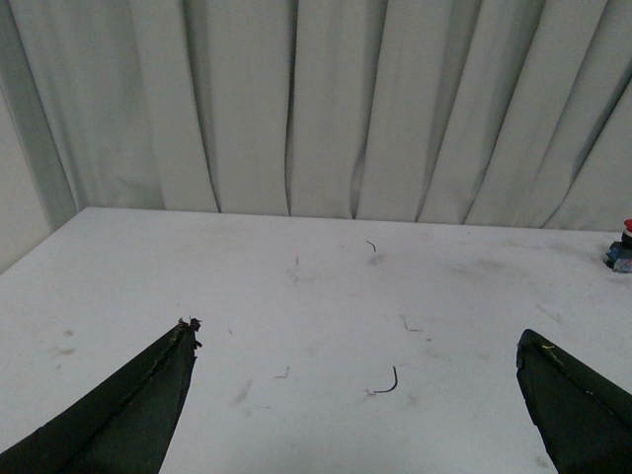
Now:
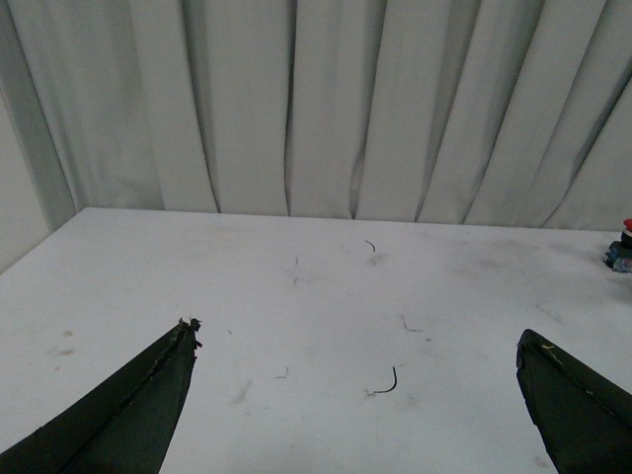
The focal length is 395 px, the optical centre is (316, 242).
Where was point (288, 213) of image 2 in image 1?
[289, 213]
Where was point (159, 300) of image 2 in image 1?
[160, 300]
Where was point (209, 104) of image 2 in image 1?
[210, 103]
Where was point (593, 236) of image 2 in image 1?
[594, 236]
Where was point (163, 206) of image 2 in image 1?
[164, 206]
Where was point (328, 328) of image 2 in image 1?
[328, 328]
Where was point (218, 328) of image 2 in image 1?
[219, 328]
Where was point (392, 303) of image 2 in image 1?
[393, 303]
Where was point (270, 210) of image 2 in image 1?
[270, 210]
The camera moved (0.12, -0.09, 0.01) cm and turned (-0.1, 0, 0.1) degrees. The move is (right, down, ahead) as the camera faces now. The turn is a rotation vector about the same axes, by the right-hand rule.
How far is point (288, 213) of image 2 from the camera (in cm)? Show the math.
Match in image 1: (289, 213)
Lens distortion: small
With the camera's turn undone = (289, 213) rotated by (0.1, 0, -0.1) degrees = (289, 212)
Shift in x = 289 − 288 = 1 px, too small to triangulate
Estimated depth ≈ 70.4 cm
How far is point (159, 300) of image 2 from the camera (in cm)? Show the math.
Match in image 1: (160, 300)
Lens distortion: small
With the camera's turn undone = (160, 300) rotated by (0.1, 0, -0.1) degrees = (160, 300)
Shift in x = 160 − 159 = 1 px, too small to triangulate
Estimated depth ≈ 50.6 cm
